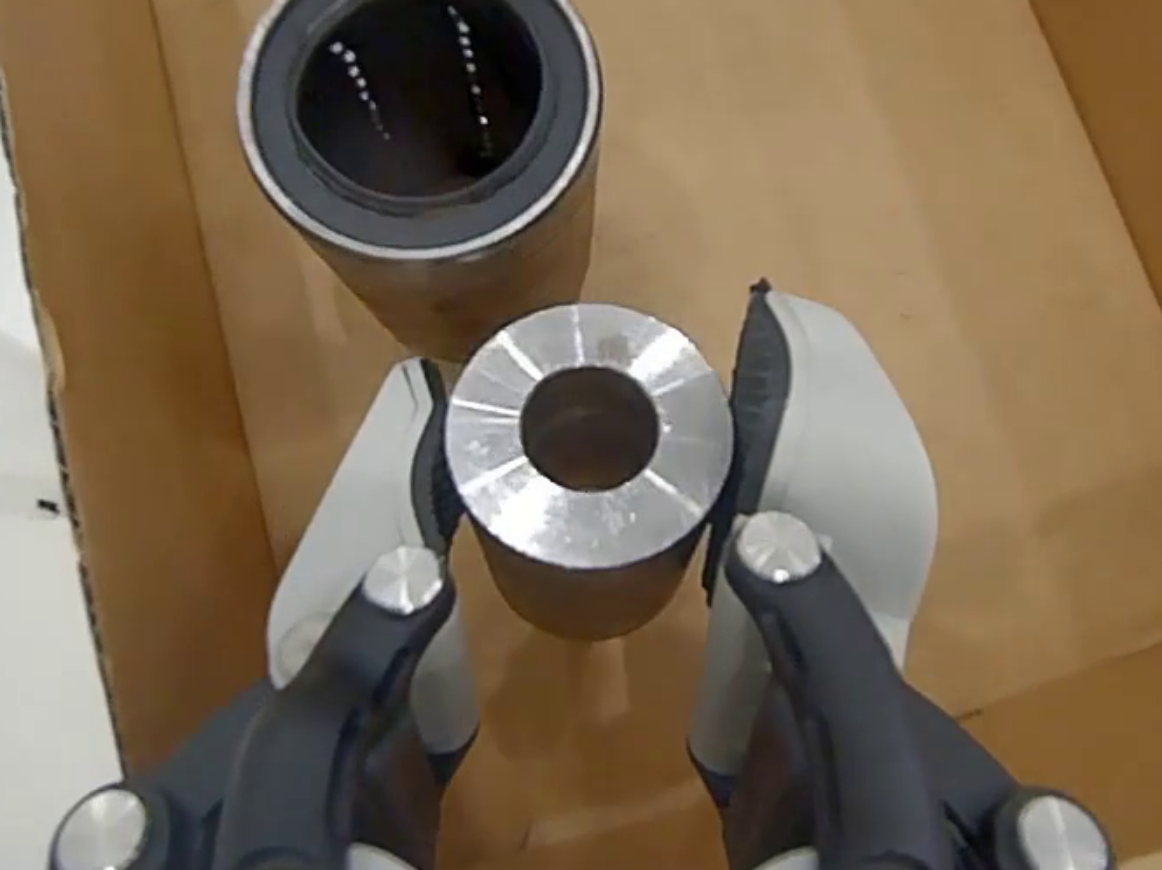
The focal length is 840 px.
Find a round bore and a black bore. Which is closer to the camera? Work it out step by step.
Round bore: at (587, 523), depth: about 10.3 cm
Black bore: at (421, 135), depth: about 14.2 cm
Compare the depths: 10.3 < 14.2
Answer: round bore
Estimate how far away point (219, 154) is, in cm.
18.3
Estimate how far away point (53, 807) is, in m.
0.17
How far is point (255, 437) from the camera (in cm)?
17.2
